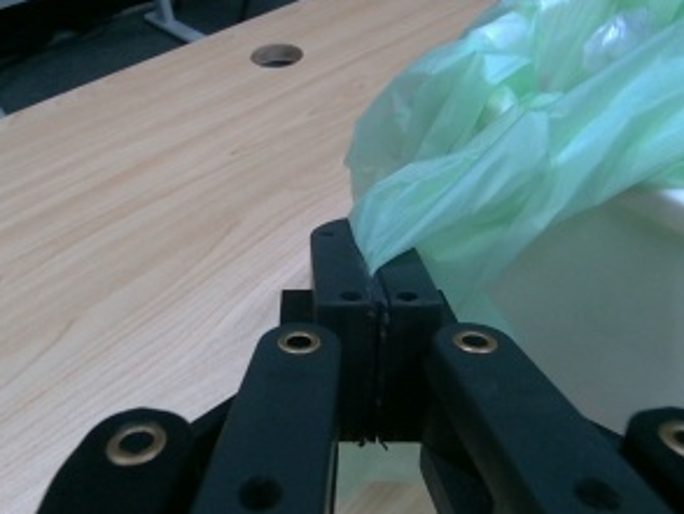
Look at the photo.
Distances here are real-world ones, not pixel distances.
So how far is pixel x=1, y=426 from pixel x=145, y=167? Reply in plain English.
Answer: Approximately 19.9cm.
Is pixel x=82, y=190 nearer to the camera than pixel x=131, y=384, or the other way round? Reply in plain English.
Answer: Pixel x=131, y=384 is nearer.
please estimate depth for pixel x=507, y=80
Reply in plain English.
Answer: The camera is 11.3cm from pixel x=507, y=80.
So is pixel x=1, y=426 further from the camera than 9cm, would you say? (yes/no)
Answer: Yes
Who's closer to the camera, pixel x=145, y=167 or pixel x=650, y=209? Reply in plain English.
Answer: Should be pixel x=650, y=209.
